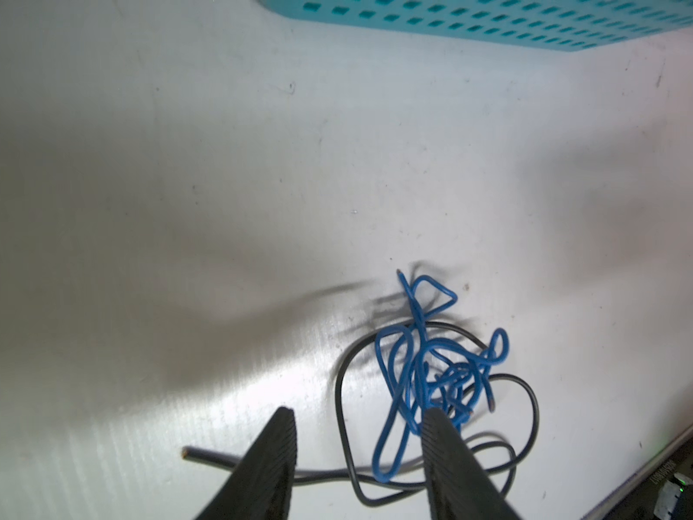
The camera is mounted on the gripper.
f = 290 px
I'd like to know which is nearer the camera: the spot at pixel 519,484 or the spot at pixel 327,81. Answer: spot at pixel 327,81
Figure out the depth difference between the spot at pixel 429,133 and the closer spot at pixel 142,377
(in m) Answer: 0.032
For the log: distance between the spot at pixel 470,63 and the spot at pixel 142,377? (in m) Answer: 0.200
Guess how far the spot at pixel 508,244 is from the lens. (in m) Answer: 0.172
